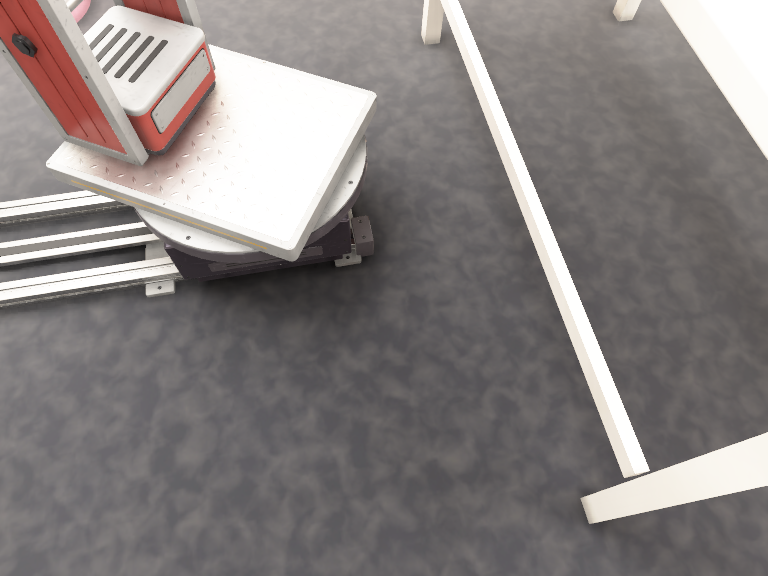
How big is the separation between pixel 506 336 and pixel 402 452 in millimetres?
329

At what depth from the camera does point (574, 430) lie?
1.059 metres

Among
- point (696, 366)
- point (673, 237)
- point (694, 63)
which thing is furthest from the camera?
point (694, 63)

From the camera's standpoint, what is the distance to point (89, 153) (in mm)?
999

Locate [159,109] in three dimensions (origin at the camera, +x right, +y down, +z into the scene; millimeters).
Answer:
(-387, -308, 933)

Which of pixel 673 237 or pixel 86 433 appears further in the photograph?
pixel 673 237

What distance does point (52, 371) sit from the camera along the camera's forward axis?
1.095 metres

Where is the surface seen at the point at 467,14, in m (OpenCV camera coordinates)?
(0.252, -0.825, 1.634)

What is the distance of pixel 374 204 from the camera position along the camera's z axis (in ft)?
4.271

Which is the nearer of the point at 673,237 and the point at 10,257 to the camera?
the point at 10,257

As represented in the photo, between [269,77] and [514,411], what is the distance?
0.833m

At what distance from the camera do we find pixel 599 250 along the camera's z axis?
1.253 metres

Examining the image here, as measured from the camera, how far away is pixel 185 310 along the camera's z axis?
45.80 inches

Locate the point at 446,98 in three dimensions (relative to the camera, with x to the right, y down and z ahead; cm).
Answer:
(17.0, -51.4, 147.0)

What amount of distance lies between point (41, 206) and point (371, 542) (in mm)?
1027

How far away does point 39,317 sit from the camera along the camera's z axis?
1.150 meters

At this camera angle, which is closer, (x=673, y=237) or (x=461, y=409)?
(x=461, y=409)

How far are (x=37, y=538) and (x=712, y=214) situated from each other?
5.162ft

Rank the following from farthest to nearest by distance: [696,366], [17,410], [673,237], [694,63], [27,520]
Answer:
[694,63] → [673,237] → [696,366] → [17,410] → [27,520]

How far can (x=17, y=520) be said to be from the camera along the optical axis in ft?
3.172

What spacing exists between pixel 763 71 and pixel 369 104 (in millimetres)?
740

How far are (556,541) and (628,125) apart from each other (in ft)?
3.467

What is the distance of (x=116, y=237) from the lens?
3.977 feet
